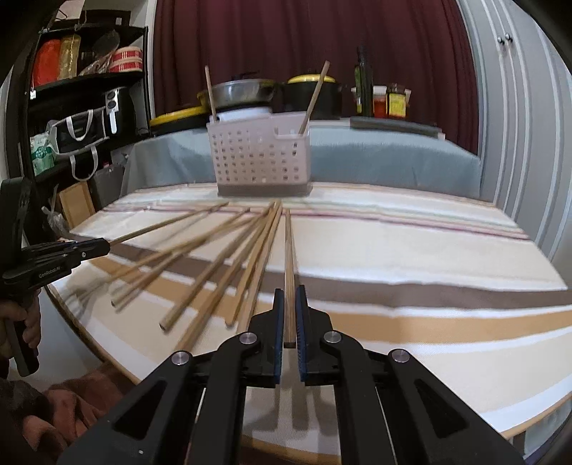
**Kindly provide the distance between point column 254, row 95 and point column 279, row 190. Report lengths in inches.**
20.1

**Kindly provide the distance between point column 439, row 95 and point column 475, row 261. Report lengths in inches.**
37.0

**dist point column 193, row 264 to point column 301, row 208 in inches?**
7.1

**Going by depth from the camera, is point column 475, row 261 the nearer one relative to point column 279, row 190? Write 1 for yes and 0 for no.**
1

